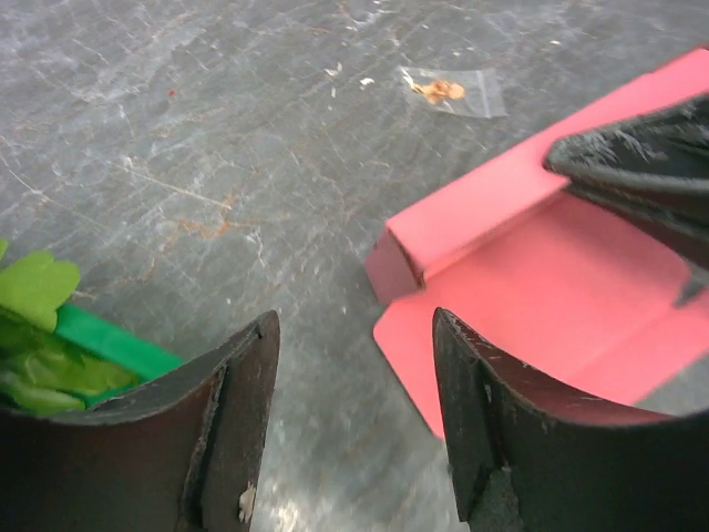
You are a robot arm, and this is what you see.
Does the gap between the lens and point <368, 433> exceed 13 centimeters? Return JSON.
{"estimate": true}
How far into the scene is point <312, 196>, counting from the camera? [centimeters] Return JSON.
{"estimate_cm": 25.5}
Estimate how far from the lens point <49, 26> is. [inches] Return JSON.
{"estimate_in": 12.6}
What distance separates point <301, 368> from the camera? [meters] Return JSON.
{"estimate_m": 0.219}
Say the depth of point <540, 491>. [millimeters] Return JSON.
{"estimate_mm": 63}
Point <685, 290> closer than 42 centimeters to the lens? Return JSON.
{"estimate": true}
